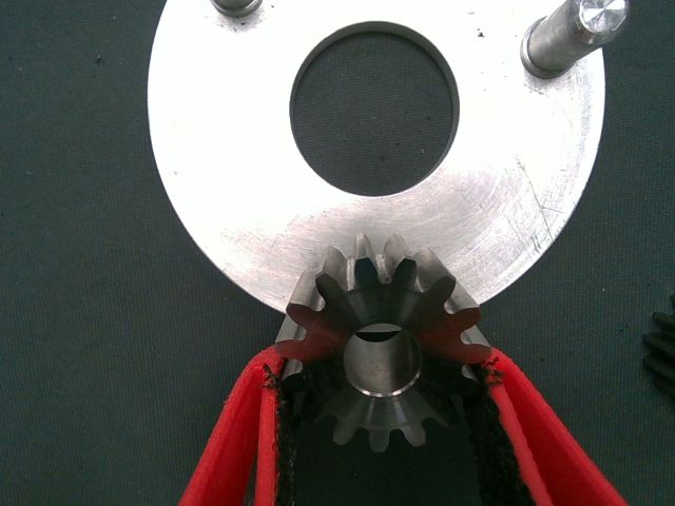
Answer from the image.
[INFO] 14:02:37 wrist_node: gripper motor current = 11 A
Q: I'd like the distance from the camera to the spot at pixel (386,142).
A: 13.0 cm.
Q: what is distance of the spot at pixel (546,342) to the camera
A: 14.0 cm.
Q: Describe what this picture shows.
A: A gripper with red fingers holds a toothed metal gear beside a round metal plate with a central hole and upright pins, all on a dark surface.
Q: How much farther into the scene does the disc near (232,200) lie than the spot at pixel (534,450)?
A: 5.7 cm.
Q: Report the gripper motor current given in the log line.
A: 11 A
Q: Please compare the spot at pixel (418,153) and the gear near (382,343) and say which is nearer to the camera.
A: The gear near (382,343).
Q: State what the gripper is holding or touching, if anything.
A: The gripper is holding a metal gear with a hole through its center.
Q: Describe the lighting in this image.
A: Bright, with glare on the metal
